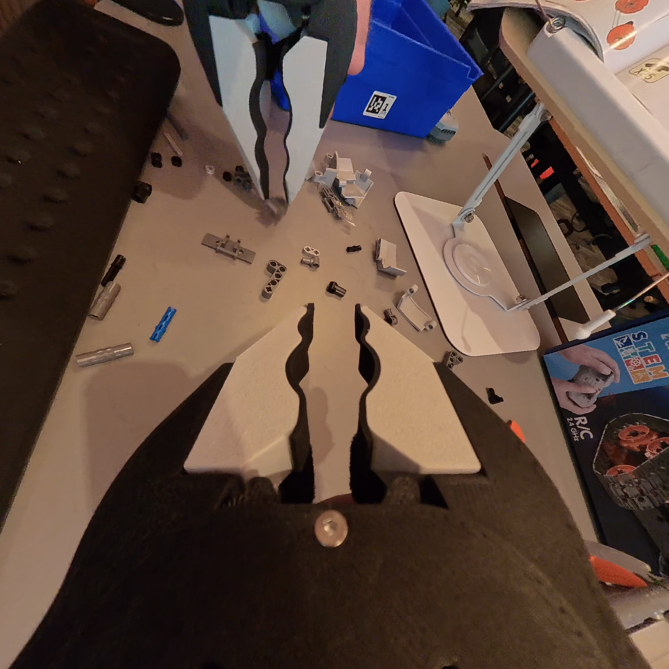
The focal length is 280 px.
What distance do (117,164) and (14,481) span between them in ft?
0.627

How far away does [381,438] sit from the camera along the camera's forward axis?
0.069 meters

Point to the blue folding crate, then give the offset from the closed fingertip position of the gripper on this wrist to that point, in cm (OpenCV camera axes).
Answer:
[405, 72], offset (8.5, -30.1, 18.6)

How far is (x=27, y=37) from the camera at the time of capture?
19.7cm

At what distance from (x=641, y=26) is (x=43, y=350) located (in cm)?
40.6

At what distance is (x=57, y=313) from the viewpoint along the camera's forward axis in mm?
143

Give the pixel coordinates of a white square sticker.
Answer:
(379, 104)

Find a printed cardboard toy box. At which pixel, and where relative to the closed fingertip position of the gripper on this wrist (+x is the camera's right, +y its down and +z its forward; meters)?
[612,416], offset (0.265, 0.093, 0.116)

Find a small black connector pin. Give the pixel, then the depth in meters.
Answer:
(336, 289), 0.242 meters

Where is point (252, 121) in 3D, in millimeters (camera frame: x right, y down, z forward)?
(-55, -142, 187)

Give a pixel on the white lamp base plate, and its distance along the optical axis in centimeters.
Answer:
[467,275], 33.0 centimeters

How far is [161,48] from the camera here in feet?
0.834

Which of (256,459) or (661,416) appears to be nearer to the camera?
(256,459)

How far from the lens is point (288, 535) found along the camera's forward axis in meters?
0.049

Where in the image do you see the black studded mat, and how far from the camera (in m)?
(65,181), 0.167 m

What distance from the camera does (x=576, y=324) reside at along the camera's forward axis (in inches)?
16.68

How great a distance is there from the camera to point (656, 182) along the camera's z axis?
0.594ft

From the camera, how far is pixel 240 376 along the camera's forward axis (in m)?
0.087

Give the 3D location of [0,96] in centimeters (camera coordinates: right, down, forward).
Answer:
(-20.4, -14.5, 17.1)

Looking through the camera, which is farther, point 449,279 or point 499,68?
point 499,68

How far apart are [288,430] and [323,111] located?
199mm

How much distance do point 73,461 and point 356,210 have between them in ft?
0.999
